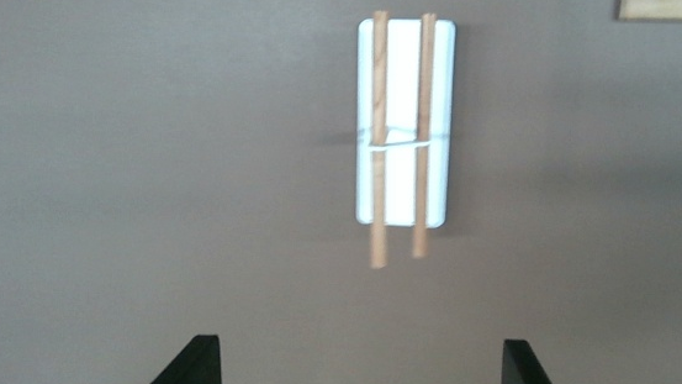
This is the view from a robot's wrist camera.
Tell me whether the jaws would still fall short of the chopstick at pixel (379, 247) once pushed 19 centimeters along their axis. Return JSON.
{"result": true}
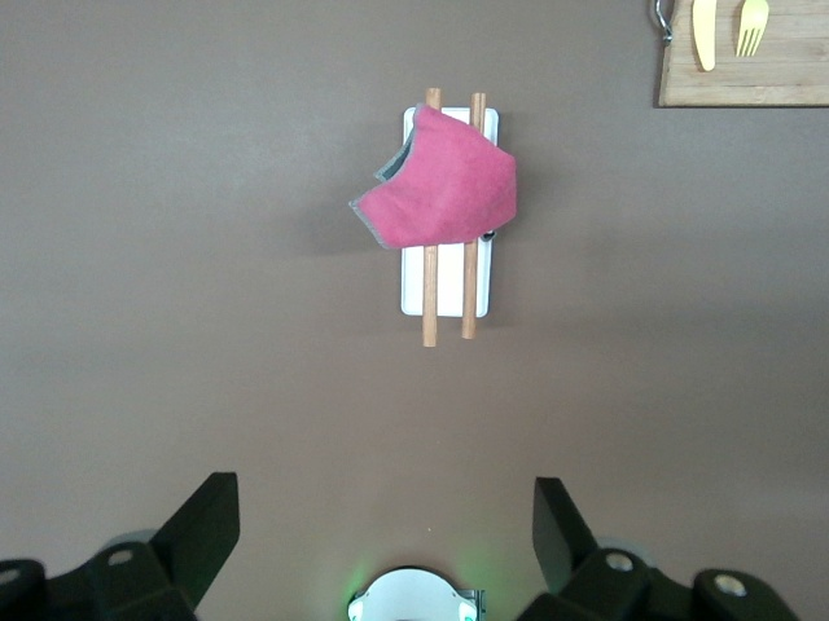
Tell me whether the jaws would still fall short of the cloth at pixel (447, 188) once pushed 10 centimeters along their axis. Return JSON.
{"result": true}
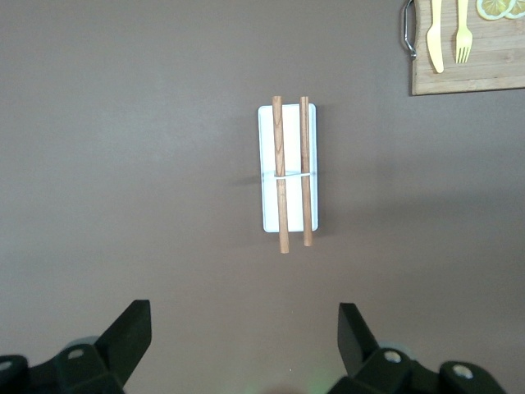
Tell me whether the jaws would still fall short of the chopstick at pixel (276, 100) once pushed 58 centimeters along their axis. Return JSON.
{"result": false}
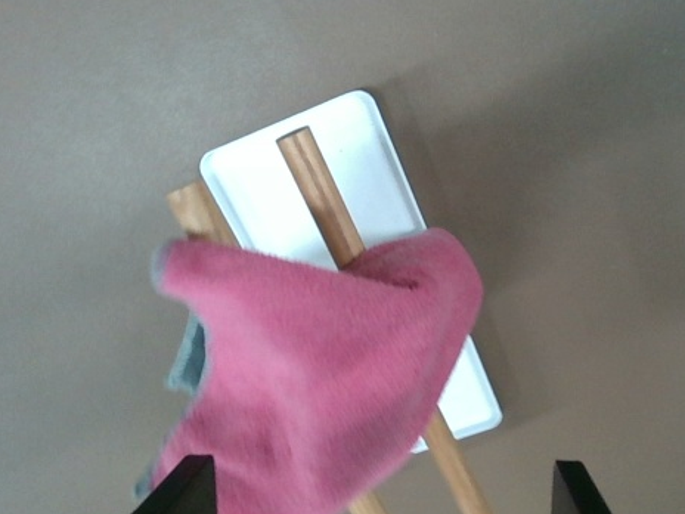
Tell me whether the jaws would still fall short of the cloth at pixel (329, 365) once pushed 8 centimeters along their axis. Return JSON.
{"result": false}
